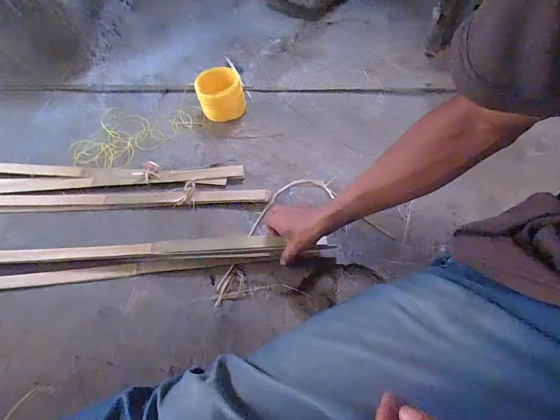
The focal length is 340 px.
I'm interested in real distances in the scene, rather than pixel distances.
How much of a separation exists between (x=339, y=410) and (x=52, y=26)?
38.09 inches

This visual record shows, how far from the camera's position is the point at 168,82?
85.2 centimetres

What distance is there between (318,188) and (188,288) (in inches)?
11.61

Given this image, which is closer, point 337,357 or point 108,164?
point 337,357

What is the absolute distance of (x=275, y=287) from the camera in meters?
0.543

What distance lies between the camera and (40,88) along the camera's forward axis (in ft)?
2.641

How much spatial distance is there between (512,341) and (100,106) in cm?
89.3

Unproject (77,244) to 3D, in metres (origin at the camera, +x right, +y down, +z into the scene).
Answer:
(-0.367, 0.063, 0.608)

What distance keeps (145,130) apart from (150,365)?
49.4cm

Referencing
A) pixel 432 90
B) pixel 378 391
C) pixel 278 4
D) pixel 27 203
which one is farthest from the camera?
pixel 278 4

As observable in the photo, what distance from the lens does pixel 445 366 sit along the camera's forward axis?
309 millimetres

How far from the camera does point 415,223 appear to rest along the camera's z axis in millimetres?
585

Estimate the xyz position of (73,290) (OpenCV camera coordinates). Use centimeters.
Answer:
(-34.9, 13.7, 56.8)

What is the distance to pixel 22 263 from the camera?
1.953 ft

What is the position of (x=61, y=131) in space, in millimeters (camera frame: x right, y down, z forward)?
(-512, -185, 789)

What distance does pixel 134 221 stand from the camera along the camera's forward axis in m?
0.623

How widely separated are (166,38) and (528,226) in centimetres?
91.8

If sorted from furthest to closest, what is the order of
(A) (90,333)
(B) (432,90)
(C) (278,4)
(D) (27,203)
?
(C) (278,4), (B) (432,90), (D) (27,203), (A) (90,333)

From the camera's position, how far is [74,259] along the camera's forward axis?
0.590m

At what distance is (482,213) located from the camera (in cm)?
57.6

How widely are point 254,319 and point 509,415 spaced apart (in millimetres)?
335

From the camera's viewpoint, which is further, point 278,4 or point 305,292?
point 278,4

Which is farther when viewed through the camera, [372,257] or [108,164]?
[108,164]
